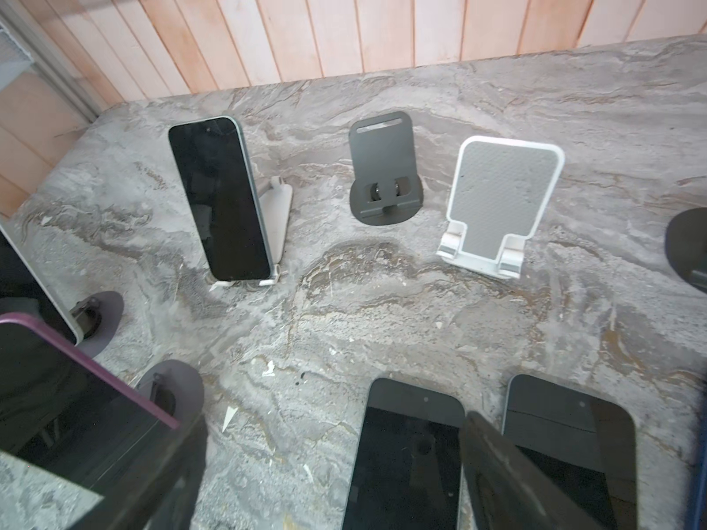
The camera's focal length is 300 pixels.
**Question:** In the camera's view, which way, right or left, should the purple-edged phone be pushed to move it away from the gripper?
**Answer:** Left.

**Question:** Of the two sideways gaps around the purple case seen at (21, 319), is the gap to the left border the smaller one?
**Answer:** Yes.

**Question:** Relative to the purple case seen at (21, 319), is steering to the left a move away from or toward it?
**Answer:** Toward.

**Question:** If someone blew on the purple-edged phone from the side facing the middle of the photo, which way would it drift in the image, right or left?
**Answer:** Left.

